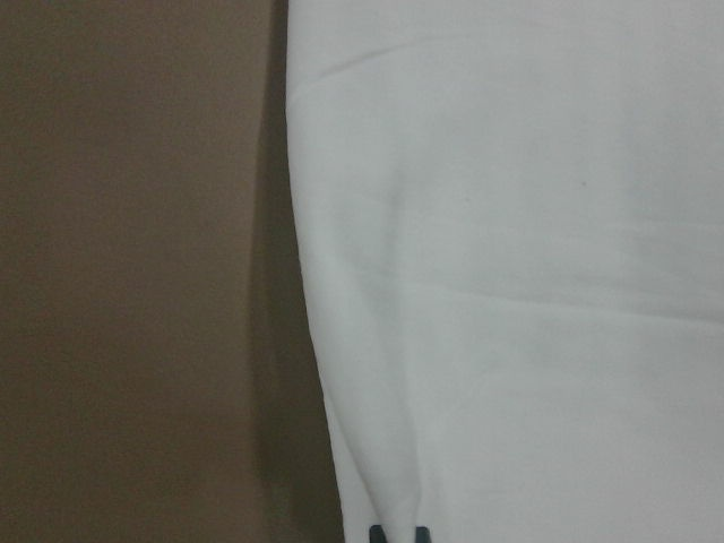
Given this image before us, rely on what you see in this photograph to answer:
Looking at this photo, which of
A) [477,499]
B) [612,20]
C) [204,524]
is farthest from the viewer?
[612,20]

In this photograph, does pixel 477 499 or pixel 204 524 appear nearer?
pixel 204 524

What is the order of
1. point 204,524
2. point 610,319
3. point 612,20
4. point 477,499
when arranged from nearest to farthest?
point 204,524 < point 477,499 < point 610,319 < point 612,20

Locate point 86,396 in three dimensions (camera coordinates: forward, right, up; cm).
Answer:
(15.8, -8.3, -3.7)

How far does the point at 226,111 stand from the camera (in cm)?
18.1

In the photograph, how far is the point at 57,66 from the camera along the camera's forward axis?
17.0 cm

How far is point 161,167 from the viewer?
6.82 inches

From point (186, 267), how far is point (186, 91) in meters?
0.061

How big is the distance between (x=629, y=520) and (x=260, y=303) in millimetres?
157

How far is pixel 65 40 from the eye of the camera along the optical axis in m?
0.172

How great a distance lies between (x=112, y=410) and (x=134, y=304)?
3.2 cm

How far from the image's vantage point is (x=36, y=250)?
0.161 m

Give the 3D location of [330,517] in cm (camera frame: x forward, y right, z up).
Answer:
(16.9, -1.0, -7.8)

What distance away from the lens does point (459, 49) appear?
0.208 metres

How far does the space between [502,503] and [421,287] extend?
0.080 metres

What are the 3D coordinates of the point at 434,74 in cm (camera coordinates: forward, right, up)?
(20.3, 2.8, 7.7)

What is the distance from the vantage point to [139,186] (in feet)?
0.561

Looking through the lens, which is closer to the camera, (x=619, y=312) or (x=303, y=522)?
(x=303, y=522)

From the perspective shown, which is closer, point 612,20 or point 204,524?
point 204,524

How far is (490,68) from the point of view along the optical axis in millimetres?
210

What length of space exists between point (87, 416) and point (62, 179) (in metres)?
0.074

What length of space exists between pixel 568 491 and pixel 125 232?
0.177 meters

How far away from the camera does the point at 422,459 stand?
0.568ft
